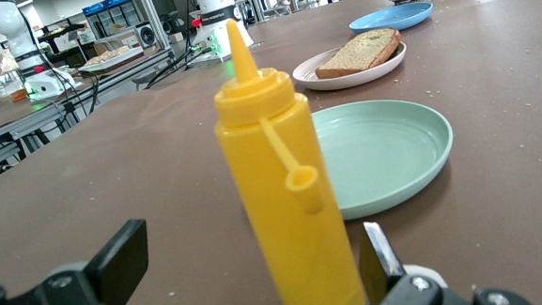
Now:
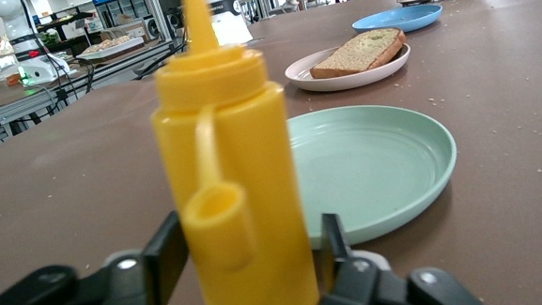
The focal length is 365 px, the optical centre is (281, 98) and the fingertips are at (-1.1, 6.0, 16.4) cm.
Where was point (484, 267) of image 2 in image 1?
[479, 223]
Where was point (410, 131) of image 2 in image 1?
[412, 121]
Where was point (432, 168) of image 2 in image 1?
[433, 150]
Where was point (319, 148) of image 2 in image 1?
[335, 140]
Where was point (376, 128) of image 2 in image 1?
[382, 119]
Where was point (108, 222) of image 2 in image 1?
[155, 215]
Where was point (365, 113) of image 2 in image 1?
[372, 107]
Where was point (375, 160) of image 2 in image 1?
[383, 147]
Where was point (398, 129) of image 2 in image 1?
[402, 120]
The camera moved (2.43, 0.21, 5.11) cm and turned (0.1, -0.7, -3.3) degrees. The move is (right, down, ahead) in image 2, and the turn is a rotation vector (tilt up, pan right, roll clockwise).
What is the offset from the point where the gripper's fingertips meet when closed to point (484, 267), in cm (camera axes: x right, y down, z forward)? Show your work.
Match in image 1: (479, 223)
Lens distortion: small
With the camera's turn undone = (479, 223) rotated by (-0.1, 0.7, 3.3) degrees = (477, 236)
Parallax in y = 236 - 267 = -31 px
Pixels from centre = 236 - 98 = 138 px
Depth = (focal length × move down - pixels from centre × move ahead) / parallax = (365 × 0.21 - 138 × 5.11) / (-31) = (76.65 - 705.18) / (-31) = -628.53 / (-31) = 20.3 cm
Right of the camera ≈ 11.4 cm
Down from the camera ≈ 9.6 cm
Offset = (right, down, depth) - fingertips = (11.4, 9.6, 20.3) - (-1.1, 6.0, 16.4) = (12.5, 3.6, 3.9) cm
Would the fingertips close on that exact spot? no
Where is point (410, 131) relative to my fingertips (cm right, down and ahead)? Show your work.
Match in image 1: (412, 121)
Lens distortion: small
With the camera's turn undone = (412, 121) rotated by (-0.1, 0.7, 3.3) degrees = (416, 129)
Parallax in x = 416 - 410 = 6 px, too small to triangulate
Depth ≈ 32.8 cm
Right of the camera = (x - centre x) × depth / focal length = (410 - 281) × 32.8 / 365 = 11.6 cm
Down from the camera = (y - centre y) × depth / focal length = (131 - 98) × 32.8 / 365 = 3.0 cm
Offset = (right, down, depth) - fingertips = (11.6, 3.0, 32.8) - (-1.1, 6.0, 16.4) = (12.7, -3.0, 16.4) cm
Would the fingertips close on that exact spot? no
